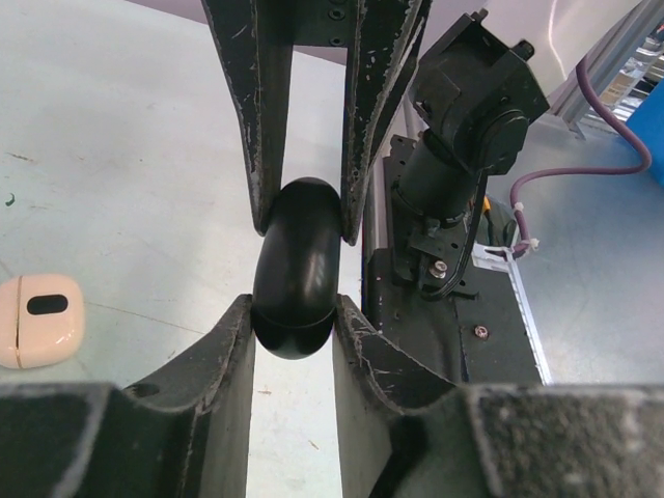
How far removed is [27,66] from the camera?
1.281ft

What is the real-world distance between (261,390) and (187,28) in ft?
1.51

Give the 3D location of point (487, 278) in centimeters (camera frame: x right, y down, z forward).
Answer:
(12.6, 2.4, 37.2)

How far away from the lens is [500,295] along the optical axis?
0.36m

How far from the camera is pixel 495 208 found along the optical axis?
0.45 metres

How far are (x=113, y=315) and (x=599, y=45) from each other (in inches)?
26.86

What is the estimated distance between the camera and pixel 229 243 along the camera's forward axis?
0.32 metres

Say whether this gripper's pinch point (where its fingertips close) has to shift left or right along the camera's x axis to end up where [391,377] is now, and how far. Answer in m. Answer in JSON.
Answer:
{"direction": "right", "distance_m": 0.022}

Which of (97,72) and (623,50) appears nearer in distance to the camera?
(97,72)

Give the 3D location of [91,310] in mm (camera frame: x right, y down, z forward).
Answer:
(-142, 36, 254)

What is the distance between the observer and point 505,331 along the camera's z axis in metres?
0.34

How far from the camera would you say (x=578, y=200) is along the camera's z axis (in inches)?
20.16

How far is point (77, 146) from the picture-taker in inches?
13.42

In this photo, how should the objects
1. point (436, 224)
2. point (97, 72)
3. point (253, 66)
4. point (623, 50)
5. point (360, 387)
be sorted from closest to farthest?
1. point (360, 387)
2. point (253, 66)
3. point (436, 224)
4. point (97, 72)
5. point (623, 50)

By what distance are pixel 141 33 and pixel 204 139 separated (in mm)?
199

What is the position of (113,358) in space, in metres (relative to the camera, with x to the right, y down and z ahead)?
(-0.121, 0.061, 0.240)

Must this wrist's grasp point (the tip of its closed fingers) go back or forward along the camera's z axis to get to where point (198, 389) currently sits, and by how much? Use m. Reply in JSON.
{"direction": "back", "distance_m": 0.077}

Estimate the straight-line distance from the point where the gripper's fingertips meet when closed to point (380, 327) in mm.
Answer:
169

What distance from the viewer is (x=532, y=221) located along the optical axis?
0.46 metres

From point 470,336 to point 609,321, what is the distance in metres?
0.15

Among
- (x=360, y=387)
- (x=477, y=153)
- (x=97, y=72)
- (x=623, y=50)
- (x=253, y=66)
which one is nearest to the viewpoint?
(x=360, y=387)

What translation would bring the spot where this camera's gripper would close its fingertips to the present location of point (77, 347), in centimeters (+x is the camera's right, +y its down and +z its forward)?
(-12.3, 3.4, 7.8)

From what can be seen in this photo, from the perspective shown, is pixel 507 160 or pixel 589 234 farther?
pixel 589 234

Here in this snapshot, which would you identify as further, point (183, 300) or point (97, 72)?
point (97, 72)

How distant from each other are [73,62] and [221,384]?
1.496 feet

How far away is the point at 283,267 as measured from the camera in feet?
0.41

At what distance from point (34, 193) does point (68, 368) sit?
0.14 meters
